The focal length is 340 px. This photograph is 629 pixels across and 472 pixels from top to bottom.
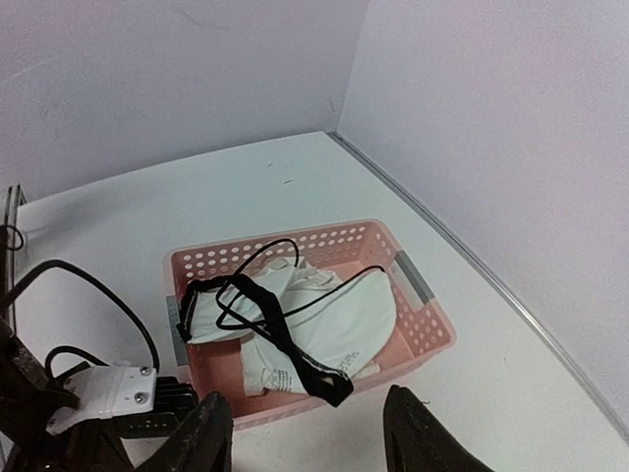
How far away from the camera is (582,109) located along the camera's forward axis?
0.36m

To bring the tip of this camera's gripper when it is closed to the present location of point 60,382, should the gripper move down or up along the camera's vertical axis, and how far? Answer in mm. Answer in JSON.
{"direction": "down", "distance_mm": 49}

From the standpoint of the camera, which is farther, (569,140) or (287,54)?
(287,54)

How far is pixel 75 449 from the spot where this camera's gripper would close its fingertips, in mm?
164

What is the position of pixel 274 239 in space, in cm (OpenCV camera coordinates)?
(-4.1, 0.3, 41.6)

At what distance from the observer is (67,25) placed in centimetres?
34.9

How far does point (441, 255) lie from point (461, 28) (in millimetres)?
411

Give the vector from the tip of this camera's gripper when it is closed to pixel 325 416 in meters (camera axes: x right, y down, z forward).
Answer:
(0.020, 0.151, 0.250)

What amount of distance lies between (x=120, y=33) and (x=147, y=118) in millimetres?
170

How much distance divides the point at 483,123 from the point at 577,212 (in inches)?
8.75

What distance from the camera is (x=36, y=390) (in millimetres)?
143

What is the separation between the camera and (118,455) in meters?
0.18

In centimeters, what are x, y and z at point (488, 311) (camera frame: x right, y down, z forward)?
(29.5, 12.1, 48.9)

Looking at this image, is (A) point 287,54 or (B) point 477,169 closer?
(B) point 477,169

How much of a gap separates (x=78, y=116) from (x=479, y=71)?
69.1 cm

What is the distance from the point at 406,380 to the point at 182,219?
0.41 metres

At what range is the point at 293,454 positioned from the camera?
30.7cm

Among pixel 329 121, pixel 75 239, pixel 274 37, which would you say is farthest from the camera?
pixel 329 121

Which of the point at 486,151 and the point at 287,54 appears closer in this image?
the point at 486,151

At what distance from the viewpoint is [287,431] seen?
32.5cm

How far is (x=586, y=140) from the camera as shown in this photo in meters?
0.37

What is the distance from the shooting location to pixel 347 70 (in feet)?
2.39

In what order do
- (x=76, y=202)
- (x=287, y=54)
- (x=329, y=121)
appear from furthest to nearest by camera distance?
1. (x=329, y=121)
2. (x=287, y=54)
3. (x=76, y=202)

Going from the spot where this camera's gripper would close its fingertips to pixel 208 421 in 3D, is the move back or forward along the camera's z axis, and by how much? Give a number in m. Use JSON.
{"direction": "back", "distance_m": 0.019}

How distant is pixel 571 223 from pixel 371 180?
400 mm

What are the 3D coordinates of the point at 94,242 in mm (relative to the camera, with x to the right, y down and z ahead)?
(-328, 8, 451)

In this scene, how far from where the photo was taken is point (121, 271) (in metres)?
0.43
